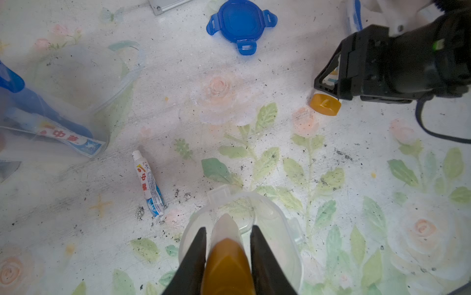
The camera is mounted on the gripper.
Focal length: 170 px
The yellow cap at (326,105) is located 10 in from the end effector's fingertips.
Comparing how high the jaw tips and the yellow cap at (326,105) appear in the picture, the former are lower.
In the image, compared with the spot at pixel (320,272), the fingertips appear higher.
